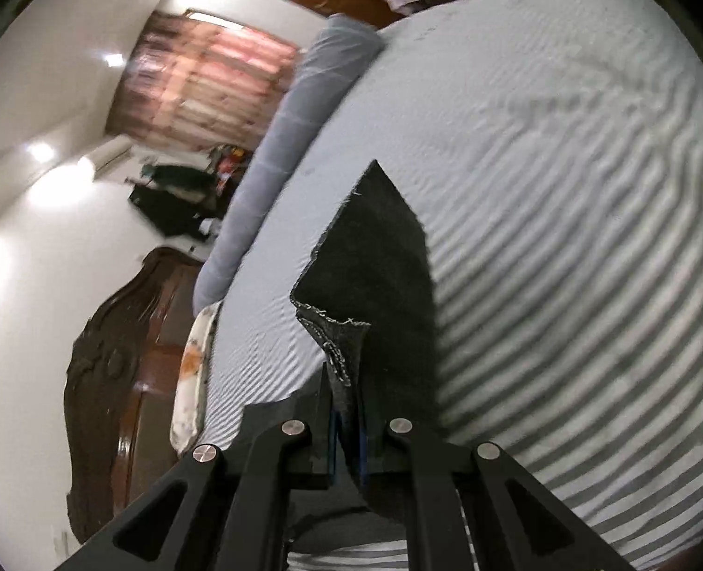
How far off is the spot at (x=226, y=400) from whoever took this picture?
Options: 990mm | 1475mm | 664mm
664mm

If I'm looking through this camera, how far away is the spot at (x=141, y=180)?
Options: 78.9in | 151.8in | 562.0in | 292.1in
78.9in

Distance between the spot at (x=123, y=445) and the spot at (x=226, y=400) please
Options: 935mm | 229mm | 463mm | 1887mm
935mm

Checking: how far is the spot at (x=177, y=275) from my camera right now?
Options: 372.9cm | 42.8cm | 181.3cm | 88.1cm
181.3cm

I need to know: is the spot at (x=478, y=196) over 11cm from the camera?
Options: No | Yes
Yes

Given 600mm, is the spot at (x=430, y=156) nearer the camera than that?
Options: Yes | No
Yes

